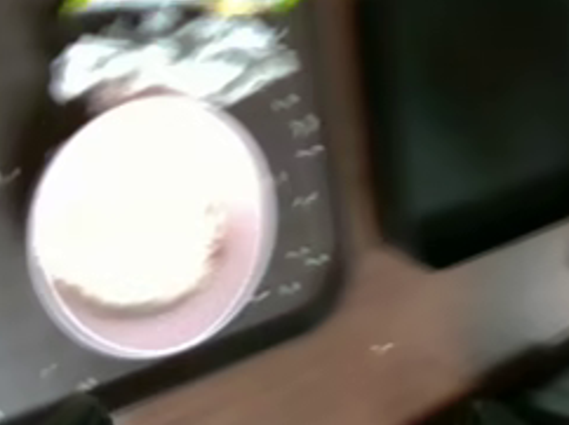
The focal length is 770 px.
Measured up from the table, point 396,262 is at 0 millimetres.
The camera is 365 millimetres above the table.
